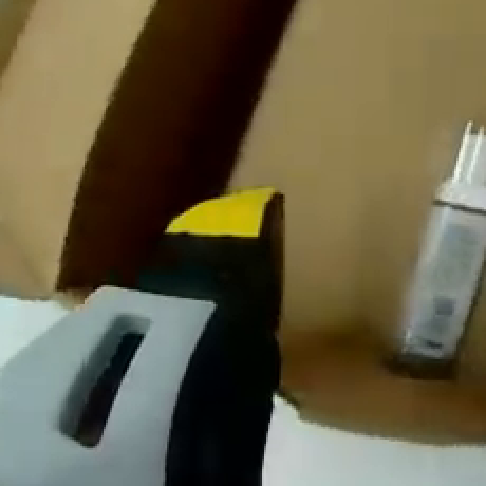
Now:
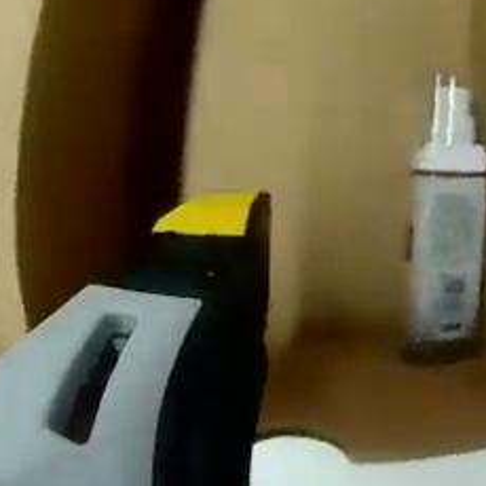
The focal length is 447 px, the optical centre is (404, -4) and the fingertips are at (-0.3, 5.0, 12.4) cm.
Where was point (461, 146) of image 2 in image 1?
[478, 187]
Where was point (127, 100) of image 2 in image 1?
[202, 98]
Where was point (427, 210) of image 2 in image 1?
[438, 237]
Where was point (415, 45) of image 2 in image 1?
[455, 96]
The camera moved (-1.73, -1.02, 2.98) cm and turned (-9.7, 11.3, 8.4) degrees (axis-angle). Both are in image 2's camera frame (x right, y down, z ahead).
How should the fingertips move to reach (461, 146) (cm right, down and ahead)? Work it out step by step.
Match in image 1: (478, 187)
Lens distortion: too large to triangulate
Depth: about 16.4 cm
Right of the camera: about 2.2 cm
Down from the camera: about 5.8 cm
Offset = (right, down, depth) - fingertips = (2.2, 5.8, 16.4) - (-0.3, 5.0, 12.4) = (2.5, 0.8, 4.0) cm
Between the fingers? no
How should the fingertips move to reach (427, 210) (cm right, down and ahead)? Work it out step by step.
Match in image 1: (438, 237)
Lens distortion: too large to triangulate
Depth: about 15.3 cm
Right of the camera: about 0.9 cm
Down from the camera: about 8.0 cm
Offset = (right, down, depth) - fingertips = (0.9, 8.0, 15.3) - (-0.3, 5.0, 12.4) = (1.2, 3.0, 2.9) cm
Between the fingers? no
